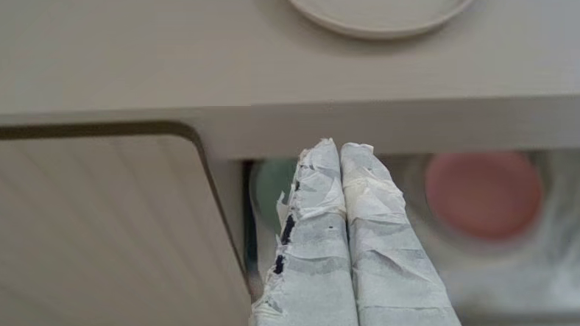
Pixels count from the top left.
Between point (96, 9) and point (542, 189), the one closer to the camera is point (96, 9).
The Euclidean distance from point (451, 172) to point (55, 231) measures 62.3 cm.
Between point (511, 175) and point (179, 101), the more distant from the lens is point (511, 175).
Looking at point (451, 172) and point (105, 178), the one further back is point (451, 172).
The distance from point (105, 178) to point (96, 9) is 16.1 cm.
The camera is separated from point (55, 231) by 57.8 cm.
